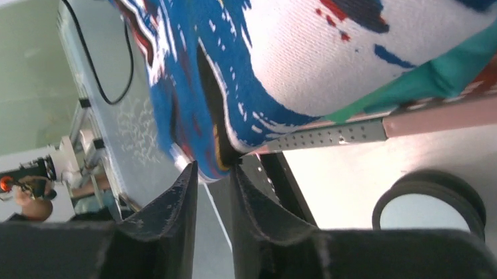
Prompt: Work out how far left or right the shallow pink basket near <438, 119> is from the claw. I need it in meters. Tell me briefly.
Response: 0.10 m to the right to line up with the shallow pink basket near <438, 119>.

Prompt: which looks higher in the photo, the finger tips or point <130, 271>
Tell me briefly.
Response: In the photo, the finger tips appear higher than point <130, 271>.

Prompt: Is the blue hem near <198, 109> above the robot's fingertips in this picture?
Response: Yes.

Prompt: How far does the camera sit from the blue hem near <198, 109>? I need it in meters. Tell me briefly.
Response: Estimated at 0.16 m.

